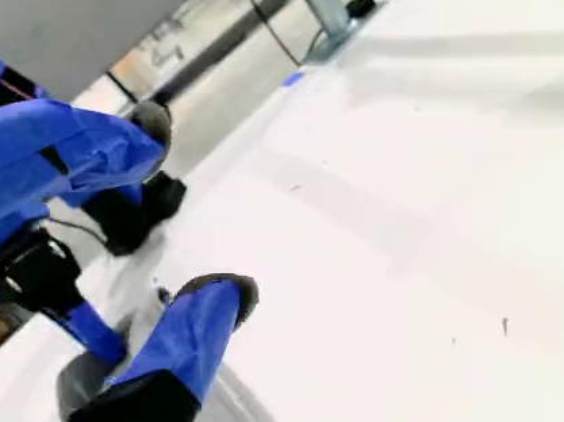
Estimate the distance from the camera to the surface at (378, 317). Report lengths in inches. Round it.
11 inches

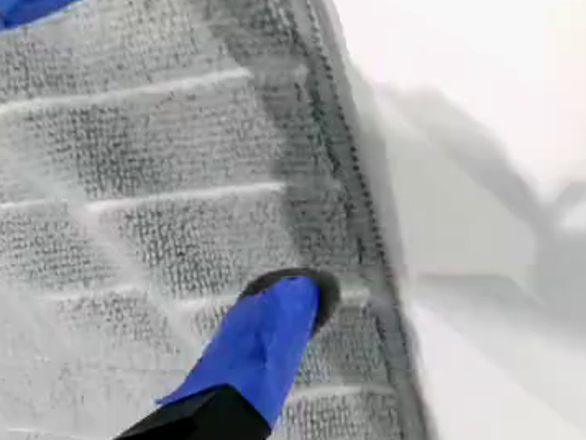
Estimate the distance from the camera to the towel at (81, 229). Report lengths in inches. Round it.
8 inches

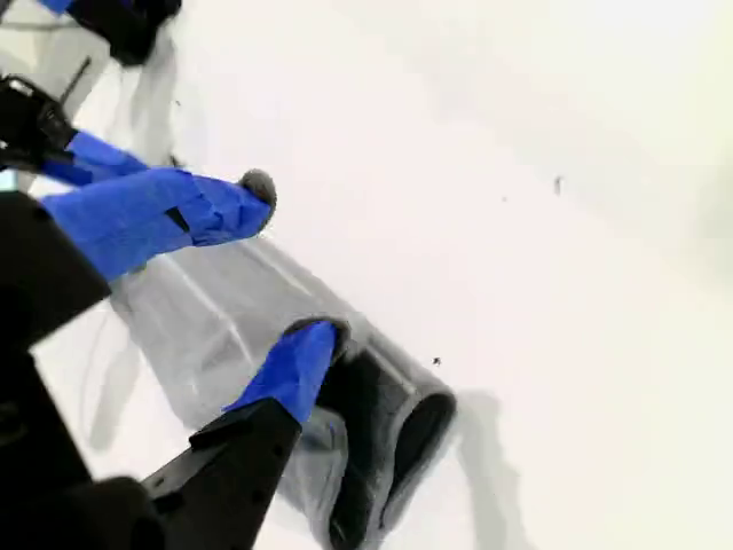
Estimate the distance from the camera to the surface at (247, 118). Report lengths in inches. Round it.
14 inches

